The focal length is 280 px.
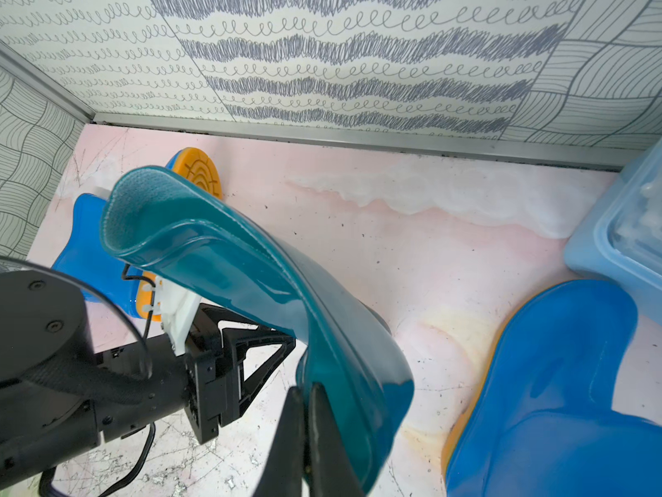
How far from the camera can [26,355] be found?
11.1 centimetres

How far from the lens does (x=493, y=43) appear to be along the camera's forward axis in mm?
267

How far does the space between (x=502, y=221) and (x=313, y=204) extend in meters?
0.23

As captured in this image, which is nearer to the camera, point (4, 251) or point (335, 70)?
point (335, 70)

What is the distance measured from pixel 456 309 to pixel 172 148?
1.683 feet

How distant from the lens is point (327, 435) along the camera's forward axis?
6.7 cm

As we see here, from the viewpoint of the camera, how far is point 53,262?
0.46 metres

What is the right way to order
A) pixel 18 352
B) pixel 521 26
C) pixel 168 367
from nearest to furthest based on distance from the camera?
1. pixel 18 352
2. pixel 168 367
3. pixel 521 26

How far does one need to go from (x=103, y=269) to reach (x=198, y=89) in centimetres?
29.9

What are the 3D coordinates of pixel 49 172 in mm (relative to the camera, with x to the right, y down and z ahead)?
(-583, -146, 510)

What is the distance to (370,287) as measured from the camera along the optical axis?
362mm

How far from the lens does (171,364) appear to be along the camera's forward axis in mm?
196

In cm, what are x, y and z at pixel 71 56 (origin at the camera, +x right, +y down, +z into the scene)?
(-41.5, -28.6, 39.5)

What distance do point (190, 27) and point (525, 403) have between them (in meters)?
0.50

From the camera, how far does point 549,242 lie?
341mm

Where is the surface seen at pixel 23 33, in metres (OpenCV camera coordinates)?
(-0.469, -0.306, 0.368)

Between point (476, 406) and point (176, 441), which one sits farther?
point (176, 441)

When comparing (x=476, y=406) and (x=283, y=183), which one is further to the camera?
(x=283, y=183)

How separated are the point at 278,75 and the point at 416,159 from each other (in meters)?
0.21

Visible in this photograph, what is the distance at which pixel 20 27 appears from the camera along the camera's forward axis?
0.36 m

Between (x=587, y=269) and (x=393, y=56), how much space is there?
0.906 feet

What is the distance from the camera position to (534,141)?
1.215 feet

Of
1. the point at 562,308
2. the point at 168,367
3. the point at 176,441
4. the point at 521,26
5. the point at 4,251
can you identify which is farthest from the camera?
the point at 4,251
